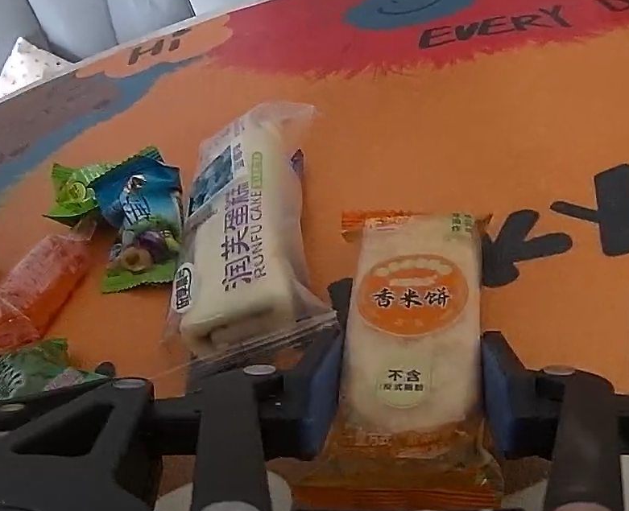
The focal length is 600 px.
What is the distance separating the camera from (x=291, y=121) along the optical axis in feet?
0.85

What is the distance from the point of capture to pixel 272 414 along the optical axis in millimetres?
98

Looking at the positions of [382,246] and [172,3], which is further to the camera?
[172,3]

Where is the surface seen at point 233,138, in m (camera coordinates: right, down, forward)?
(-0.035, -0.048, 0.247)

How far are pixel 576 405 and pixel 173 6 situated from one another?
3.120 ft

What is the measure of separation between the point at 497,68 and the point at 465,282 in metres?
0.19

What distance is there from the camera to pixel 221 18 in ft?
1.61

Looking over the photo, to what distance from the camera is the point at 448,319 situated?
13.7 centimetres

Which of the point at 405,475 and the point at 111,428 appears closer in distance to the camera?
the point at 111,428

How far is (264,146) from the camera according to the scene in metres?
0.24

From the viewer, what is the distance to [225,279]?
7.41 inches

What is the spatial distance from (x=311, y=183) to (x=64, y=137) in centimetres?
22.9

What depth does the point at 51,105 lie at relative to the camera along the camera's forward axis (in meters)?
0.46

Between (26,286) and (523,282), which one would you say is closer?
(523,282)

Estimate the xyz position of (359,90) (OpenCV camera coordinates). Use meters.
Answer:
(0.023, -0.089, 0.316)

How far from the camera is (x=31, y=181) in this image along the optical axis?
1.193ft

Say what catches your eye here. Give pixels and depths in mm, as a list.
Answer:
- rice cracker pack (412, 313): 141 mm

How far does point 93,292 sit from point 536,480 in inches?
7.81
